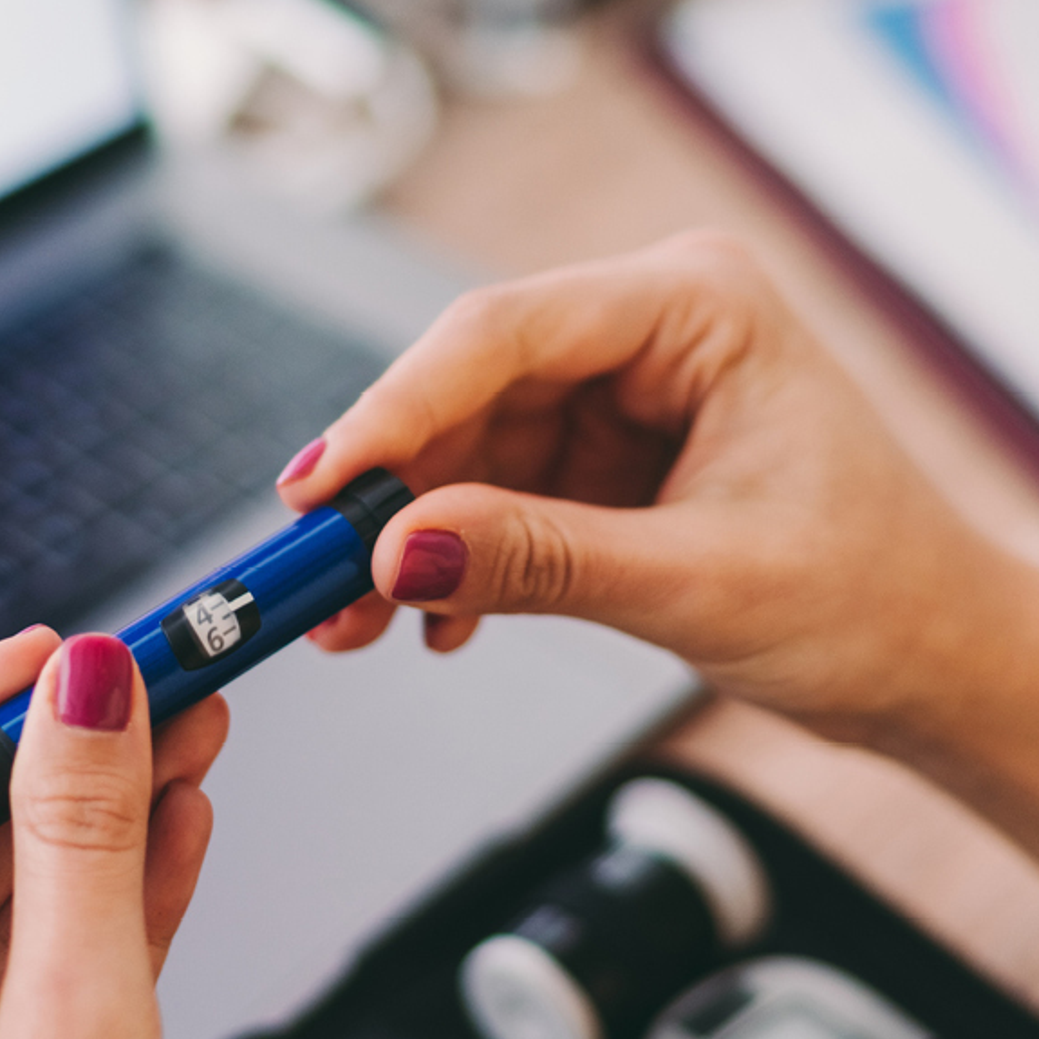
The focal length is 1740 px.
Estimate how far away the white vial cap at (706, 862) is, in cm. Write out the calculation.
Edges: (622, 786), (767, 919)
Actual span ≈ 5.8 cm
Span in pixels = √((767 - 622)² + (919 - 786)²) = 197 px
Depth = focal length · actual span / span in pixels = 1740 · 5.8 / 197 = 51.2 cm
